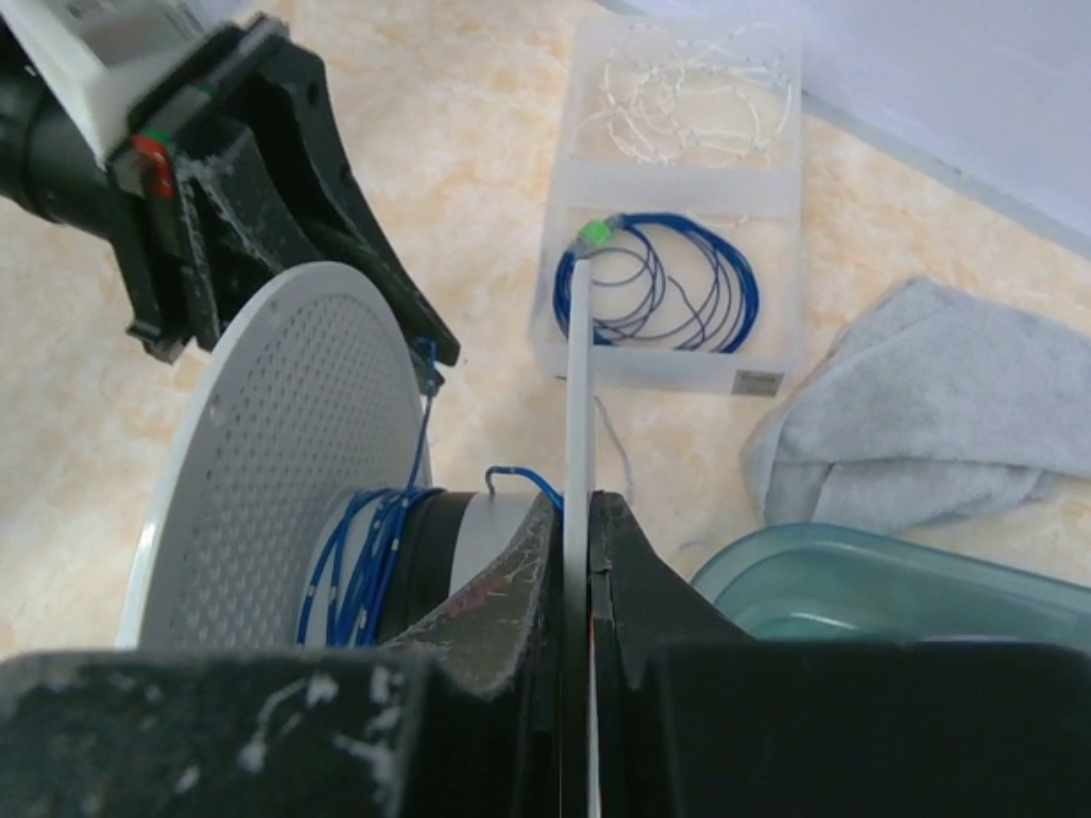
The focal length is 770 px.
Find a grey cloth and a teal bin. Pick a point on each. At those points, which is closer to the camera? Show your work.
Grey cloth: pixel (963, 401), depth ≈ 46.2 cm
Teal bin: pixel (812, 580), depth ≈ 42.0 cm
Comparison: 42.0 < 46.2
Closer: teal bin
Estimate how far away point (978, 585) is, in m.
0.383
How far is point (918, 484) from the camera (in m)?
0.448
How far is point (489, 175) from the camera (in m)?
0.604
